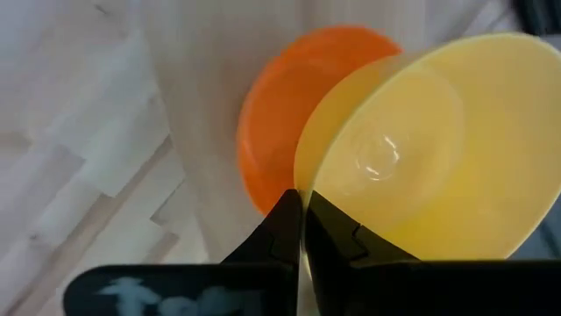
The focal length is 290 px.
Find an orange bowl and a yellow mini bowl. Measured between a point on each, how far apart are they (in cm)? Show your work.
Orange bowl: pixel (336, 49), depth: about 14.4 cm
Yellow mini bowl: pixel (429, 149), depth: about 14.5 cm
Gap across the image: about 7.0 cm
Depth gap = 14.5 - 14.4 = 0.1 cm
Total distance = sqrt(gap across the image^2 + depth gap^2) = sqrt(7.0^2 + 0.1^2) = 7.0 cm
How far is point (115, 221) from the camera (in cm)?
30.9
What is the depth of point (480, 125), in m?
0.138
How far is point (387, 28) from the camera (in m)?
0.200
